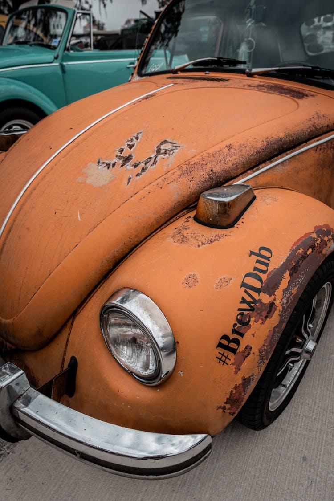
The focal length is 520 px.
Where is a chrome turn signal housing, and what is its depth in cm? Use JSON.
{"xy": [224, 205], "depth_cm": 112.9}
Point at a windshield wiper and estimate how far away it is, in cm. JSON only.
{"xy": [209, 63], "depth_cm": 181.0}
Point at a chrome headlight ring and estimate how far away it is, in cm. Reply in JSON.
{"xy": [139, 336], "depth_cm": 103.5}
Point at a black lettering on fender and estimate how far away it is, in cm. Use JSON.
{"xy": [249, 307], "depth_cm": 104.7}
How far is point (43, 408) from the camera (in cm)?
102.5
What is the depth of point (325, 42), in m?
1.68
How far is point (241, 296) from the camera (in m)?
1.05
